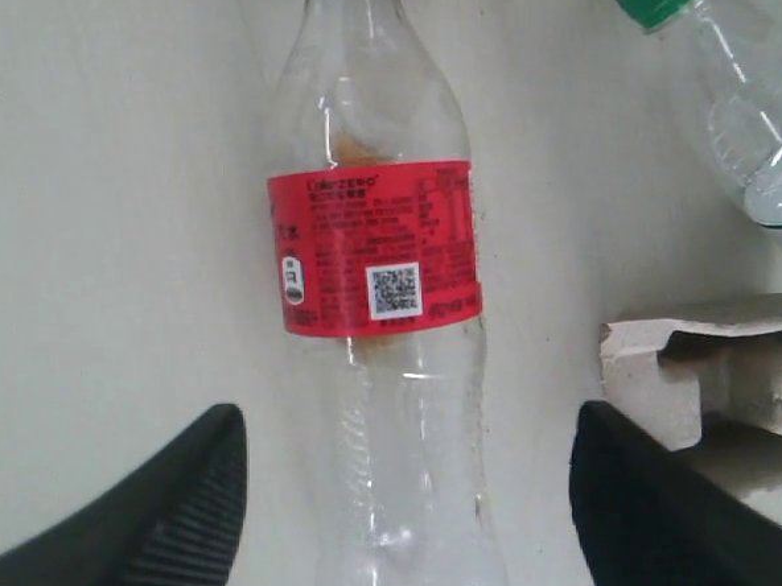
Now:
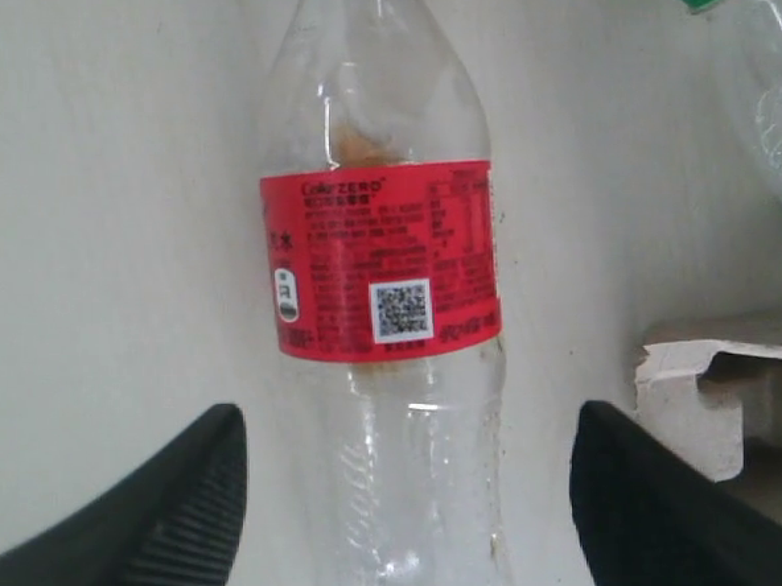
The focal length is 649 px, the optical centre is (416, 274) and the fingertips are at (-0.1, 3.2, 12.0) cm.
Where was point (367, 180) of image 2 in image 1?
[364, 176]
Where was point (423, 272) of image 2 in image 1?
[413, 257]
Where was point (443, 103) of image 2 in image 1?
[428, 112]
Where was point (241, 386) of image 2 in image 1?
[249, 371]
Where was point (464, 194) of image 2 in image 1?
[447, 189]
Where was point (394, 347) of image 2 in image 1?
[388, 323]
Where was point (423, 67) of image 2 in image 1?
[410, 82]
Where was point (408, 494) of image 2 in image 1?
[402, 457]
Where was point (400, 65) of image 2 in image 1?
[390, 80]
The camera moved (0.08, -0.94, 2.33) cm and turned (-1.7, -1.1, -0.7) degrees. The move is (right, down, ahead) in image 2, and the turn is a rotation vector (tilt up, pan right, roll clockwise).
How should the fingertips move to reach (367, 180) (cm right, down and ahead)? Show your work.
Match in image 1: (364, 176)
Lens distortion: small
With the camera's turn undone = (364, 176) rotated by (1.7, 1.1, 0.7) degrees = (378, 156)
Shift in y = 156 - 180 = -24 px
Pixels from centre = 156 - 274 = -118 px
Depth = (focal length * move down - pixels from centre * move ahead) / shift = (649 * (-0.94) - (-118) * 2.33) / (-24) = (-610.06 - (-274.94)) / (-24) = -335.12 / (-24) = 14.0 cm
Right of the camera = (x - centre x) * depth / focal length = (367 - 416) * 14.0 / 649 = -1.1 cm
Down from the camera = (y - centre y) * depth / focal length = (180 - 274) * 14.0 / 649 = -2.0 cm
Offset = (right, down, depth) - fingertips = (-1.1, -2.0, 14.0) - (-0.1, 3.2, 12.0) = (-1.0, -5.2, 2.0) cm
Between the fingers? no
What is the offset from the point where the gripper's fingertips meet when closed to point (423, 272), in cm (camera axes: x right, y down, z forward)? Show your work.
Match in image 1: (413, 257)
Lens distortion: small
With the camera's turn undone = (413, 257) rotated by (1.7, 1.1, 0.7) degrees = (426, 238)
Shift in y = 238 - 272 = -34 px
Pixels from centre = 238 - 274 = -36 px
Depth = (focal length * move down - pixels from centre * move ahead) / shift = (649 * (-0.94) - (-36) * 2.33) / (-34) = (-610.06 - (-83.88)) / (-34) = -526.18 / (-34) = 15.5 cm
Right of the camera = (x - centre x) * depth / focal length = (423 - 416) * 15.5 / 649 = 0.2 cm
Down from the camera = (y - centre y) * depth / focal length = (272 - 274) * 15.5 / 649 = 0.0 cm
Offset = (right, down, depth) - fingertips = (0.2, 0.0, 15.5) - (-0.1, 3.2, 12.0) = (0.3, -3.2, 3.5) cm
Between the fingers? no
